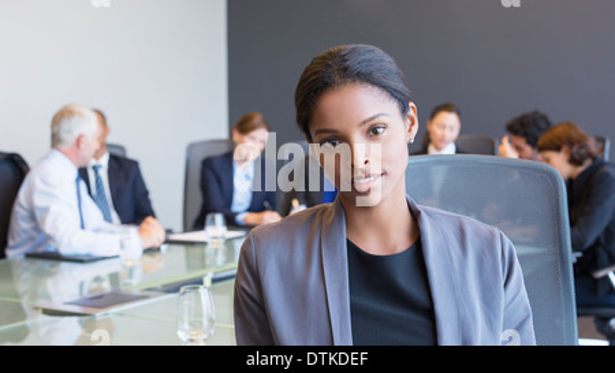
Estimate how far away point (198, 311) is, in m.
1.432
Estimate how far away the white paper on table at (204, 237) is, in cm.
309.3
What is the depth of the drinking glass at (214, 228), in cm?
288.7
